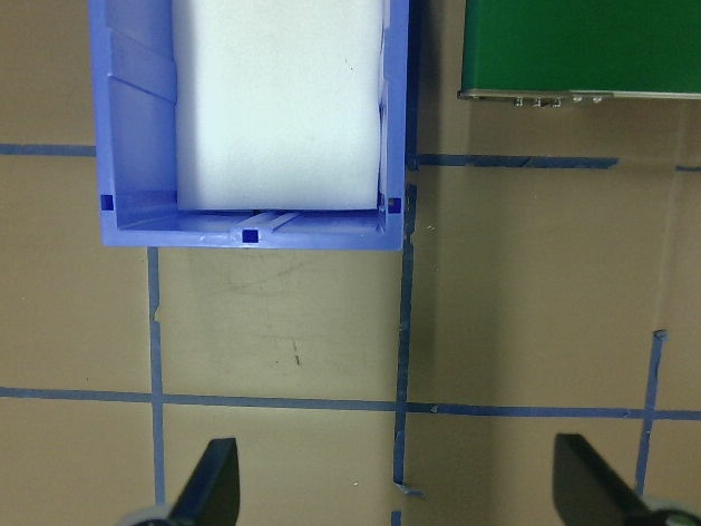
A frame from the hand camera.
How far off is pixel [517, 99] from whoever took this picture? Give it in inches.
Around 15.5 in.

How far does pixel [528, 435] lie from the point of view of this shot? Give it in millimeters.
Estimated at 502 mm.

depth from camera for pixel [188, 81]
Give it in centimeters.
That's 42.9 cm.

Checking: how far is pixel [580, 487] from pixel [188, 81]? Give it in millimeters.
My estimate is 413 mm.

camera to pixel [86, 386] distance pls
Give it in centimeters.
Roughly 51.2 cm.

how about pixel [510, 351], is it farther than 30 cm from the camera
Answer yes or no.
yes

